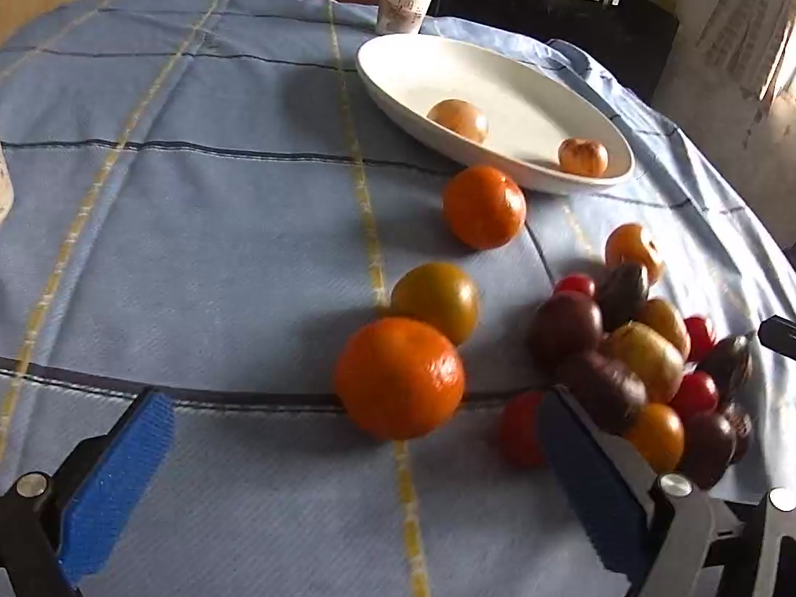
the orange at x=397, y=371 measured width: 0.044 m
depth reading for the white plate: 0.389 m
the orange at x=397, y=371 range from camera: 0.144 m
